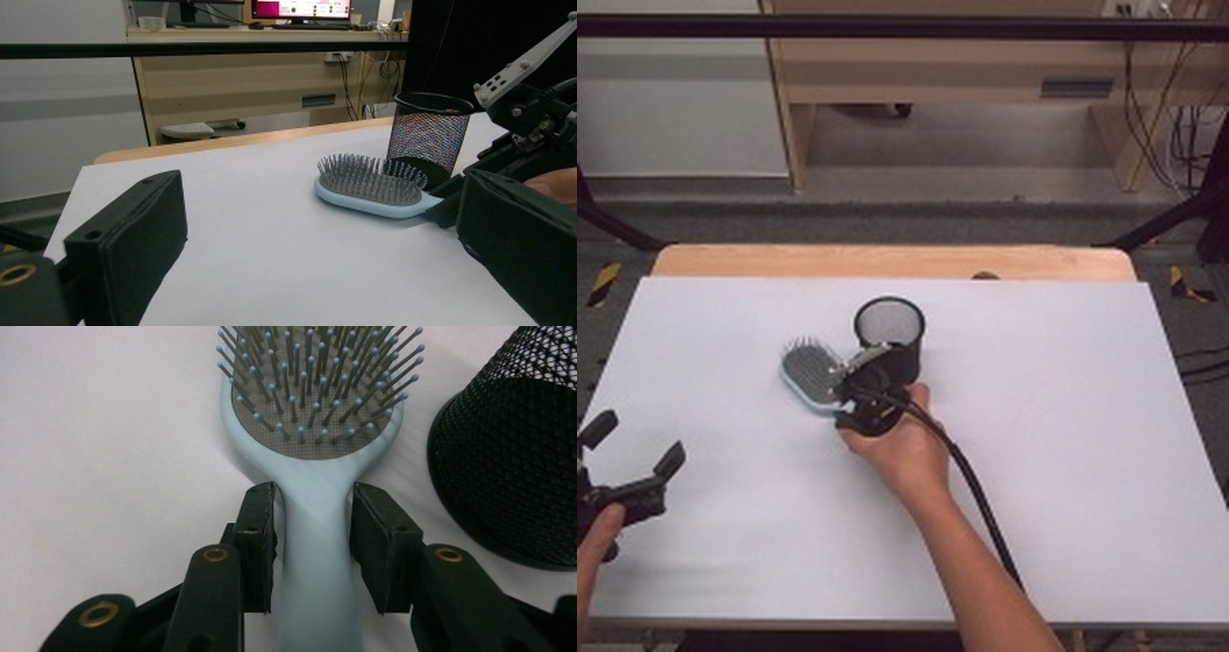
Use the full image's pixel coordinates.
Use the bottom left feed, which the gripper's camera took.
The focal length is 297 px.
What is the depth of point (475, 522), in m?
0.11
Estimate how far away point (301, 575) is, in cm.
7.8
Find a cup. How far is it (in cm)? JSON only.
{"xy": [517, 462], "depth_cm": 8.2}
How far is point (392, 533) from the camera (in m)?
0.07
